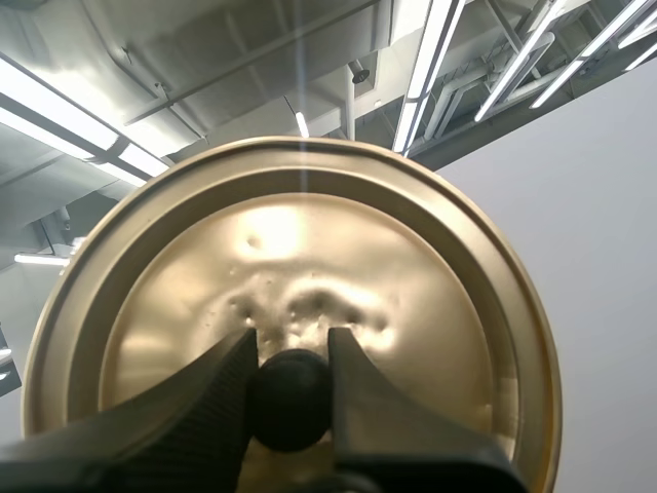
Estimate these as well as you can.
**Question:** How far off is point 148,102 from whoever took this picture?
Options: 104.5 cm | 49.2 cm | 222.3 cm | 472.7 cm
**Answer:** 222.3 cm

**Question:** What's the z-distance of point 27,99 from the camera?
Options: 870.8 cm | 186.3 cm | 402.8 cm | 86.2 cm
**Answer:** 86.2 cm

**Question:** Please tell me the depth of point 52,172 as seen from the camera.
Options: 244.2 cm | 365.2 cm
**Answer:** 244.2 cm

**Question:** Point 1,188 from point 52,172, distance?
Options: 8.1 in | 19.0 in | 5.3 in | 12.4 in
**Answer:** 12.4 in

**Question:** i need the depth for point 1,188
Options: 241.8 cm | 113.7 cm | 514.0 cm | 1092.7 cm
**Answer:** 241.8 cm

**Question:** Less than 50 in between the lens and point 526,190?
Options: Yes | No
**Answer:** Yes

